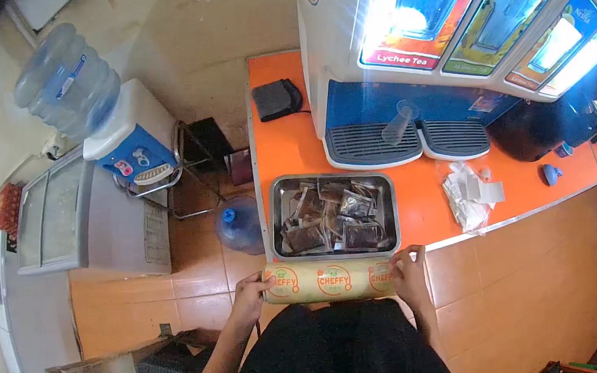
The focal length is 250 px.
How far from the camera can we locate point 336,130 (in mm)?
597

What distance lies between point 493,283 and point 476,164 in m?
1.128

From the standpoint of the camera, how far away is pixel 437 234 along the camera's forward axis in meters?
0.564

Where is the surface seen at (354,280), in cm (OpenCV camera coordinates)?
(11.6, 19.4, 47.1)

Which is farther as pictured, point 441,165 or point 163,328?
point 163,328

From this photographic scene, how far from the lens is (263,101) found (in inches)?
28.96

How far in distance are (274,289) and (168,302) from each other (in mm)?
1269

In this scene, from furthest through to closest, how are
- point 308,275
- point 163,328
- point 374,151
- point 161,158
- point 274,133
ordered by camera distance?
point 163,328 > point 161,158 > point 274,133 > point 374,151 > point 308,275

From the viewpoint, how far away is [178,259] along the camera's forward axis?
1.350m

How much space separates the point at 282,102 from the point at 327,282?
0.539 m

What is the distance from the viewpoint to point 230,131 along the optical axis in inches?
49.53

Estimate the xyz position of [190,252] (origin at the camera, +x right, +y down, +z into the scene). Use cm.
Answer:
(-67.8, 39.2, 137.5)

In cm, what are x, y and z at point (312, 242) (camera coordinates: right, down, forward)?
(3.3, 13.3, 57.1)

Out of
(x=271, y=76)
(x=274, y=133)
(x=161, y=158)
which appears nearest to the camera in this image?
(x=274, y=133)

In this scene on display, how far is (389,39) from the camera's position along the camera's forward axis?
23.6 cm

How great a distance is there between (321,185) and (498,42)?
19.79 inches

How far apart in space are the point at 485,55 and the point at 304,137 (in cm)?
51.7

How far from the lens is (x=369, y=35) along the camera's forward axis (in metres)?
0.235

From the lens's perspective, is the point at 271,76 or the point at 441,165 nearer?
the point at 441,165

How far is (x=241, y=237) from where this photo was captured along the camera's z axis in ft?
3.534

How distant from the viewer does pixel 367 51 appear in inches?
10.27

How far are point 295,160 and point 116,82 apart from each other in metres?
0.659

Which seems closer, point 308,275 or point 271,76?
point 308,275
